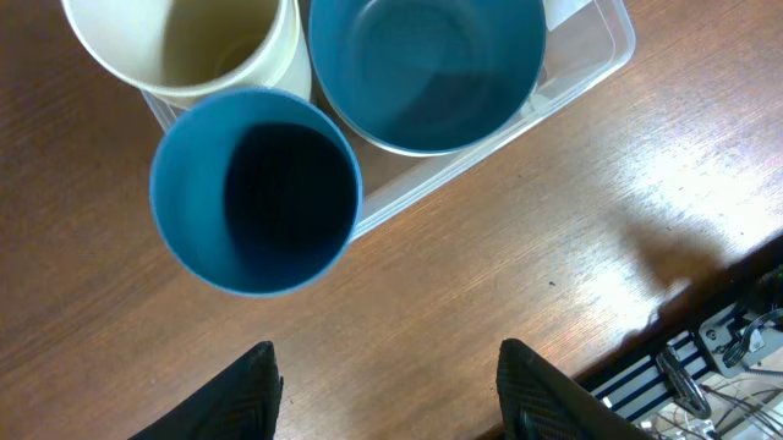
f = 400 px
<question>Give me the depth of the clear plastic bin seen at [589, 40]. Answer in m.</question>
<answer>about 0.321 m</answer>
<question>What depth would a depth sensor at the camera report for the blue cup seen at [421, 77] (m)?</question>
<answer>about 0.346 m</answer>
